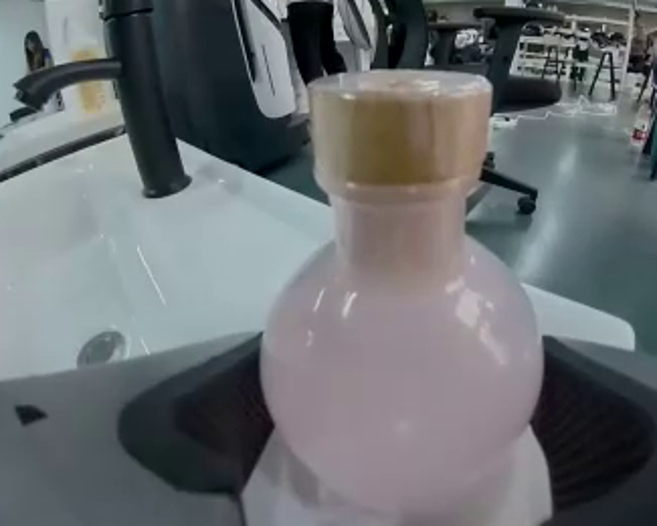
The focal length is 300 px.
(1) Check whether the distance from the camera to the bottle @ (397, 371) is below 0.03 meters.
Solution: No
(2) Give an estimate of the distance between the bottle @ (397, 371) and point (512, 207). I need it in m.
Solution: About 1.134 meters
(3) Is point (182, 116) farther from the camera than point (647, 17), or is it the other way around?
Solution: Point (647, 17)
